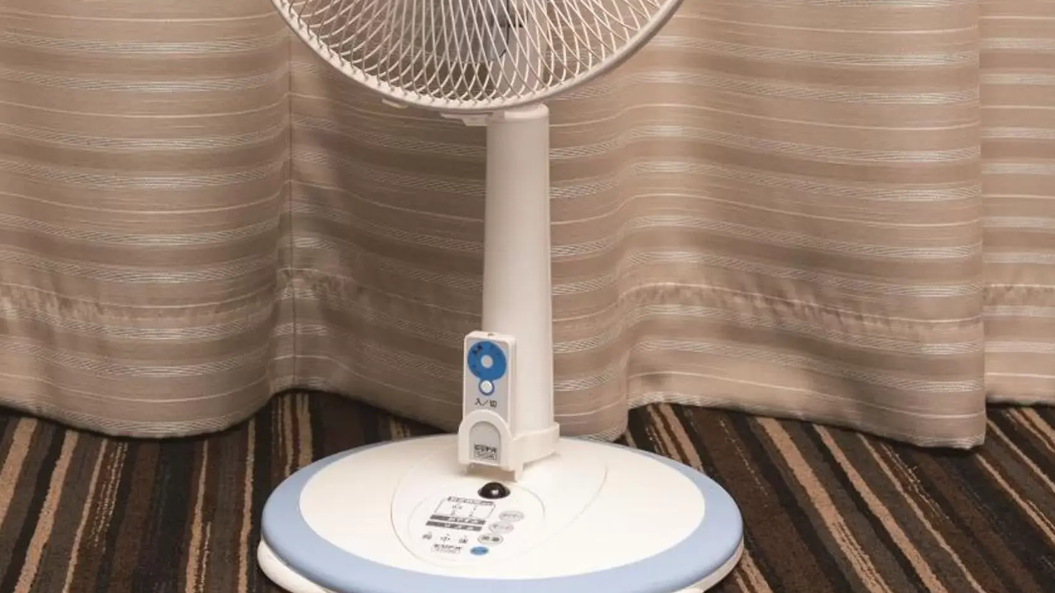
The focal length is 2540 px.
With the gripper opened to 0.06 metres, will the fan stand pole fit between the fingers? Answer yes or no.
Yes
